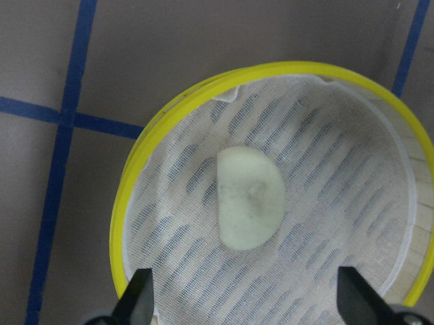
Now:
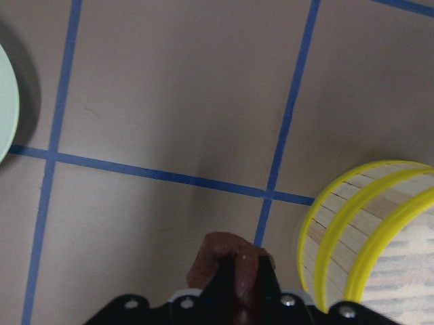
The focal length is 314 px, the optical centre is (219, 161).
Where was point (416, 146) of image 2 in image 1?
[308, 52]
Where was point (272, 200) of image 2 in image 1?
[74, 128]
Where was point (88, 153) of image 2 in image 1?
out of view
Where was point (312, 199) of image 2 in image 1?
[140, 128]
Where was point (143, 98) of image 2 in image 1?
out of view
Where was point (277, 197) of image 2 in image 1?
[80, 123]
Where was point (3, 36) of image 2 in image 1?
out of view
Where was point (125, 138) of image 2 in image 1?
out of view
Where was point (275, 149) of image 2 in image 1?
[72, 38]
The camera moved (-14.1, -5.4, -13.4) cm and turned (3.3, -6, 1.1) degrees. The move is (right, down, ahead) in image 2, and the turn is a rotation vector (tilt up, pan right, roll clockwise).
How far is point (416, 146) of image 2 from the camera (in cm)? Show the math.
Same point in image 1: (308, 52)
Lens distortion: small
With the camera's turn undone = (308, 52) rotated by (-3.3, 6, -1.1) degrees = (341, 66)
Parallax in y = 66 - 146 = -80 px
Pixels from centre = 66 - 161 = -95 px
Depth = (focal length * move down - pixels from centre * move ahead) / parallax = (314 * (-5.4) - (-95) * (-13.4)) / (-80) = (-1695.6 - 1273) / (-80) = -2968.6 / (-80) = 37.1 cm
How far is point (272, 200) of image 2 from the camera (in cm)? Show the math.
Same point in image 1: (74, 128)
Lens distortion: small
With the camera's turn undone = (74, 128) rotated by (-3.3, 6, -1.1) degrees = (112, 150)
Parallax in x = 112 - 272 = -160 px
Pixels from centre = 112 - 219 = -107 px
Depth = (focal length * move right - pixels from centre * move ahead) / parallax = (314 * (-14.1) - (-107) * (-13.4)) / (-160) = (-4427.4 - 1433.8) / (-160) = -5861.2 / (-160) = 36.6 cm
